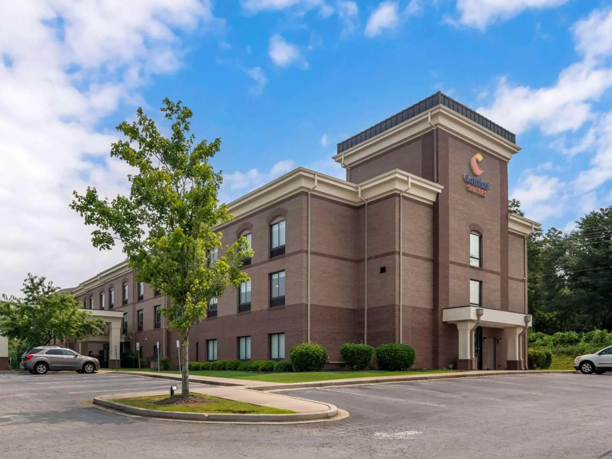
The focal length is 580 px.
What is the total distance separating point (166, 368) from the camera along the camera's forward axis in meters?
45.7

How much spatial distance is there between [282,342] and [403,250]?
8531 millimetres

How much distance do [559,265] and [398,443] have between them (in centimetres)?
5821

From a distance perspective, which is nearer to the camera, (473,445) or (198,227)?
(473,445)

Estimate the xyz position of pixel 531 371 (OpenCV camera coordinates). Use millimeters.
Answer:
(12644, 7941, 32920)

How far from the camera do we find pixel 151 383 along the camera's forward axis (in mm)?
24852

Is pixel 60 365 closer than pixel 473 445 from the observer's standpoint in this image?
No

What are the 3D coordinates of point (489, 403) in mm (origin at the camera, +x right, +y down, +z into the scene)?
(5098, 4825, 16262)

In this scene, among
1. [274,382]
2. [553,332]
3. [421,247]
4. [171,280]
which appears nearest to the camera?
[171,280]

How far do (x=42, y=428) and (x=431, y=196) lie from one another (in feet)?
83.2

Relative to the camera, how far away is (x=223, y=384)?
914 inches

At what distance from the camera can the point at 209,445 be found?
32.2ft

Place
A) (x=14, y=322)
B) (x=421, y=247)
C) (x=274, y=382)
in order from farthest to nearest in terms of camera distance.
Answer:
(x=14, y=322) → (x=421, y=247) → (x=274, y=382)

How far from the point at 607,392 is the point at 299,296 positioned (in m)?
15.8

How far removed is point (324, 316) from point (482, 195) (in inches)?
497

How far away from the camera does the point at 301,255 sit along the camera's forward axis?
103ft

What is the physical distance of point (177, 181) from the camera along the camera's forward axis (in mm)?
16891

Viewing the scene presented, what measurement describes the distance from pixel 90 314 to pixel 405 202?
2961 cm

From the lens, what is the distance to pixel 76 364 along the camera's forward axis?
34.0 m

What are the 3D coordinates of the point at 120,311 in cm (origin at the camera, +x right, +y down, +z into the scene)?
(-1828, 805, 5754)

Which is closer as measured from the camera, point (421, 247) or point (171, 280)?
point (171, 280)

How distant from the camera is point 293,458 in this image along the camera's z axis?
8.79m

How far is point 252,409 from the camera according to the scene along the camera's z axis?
13.6m
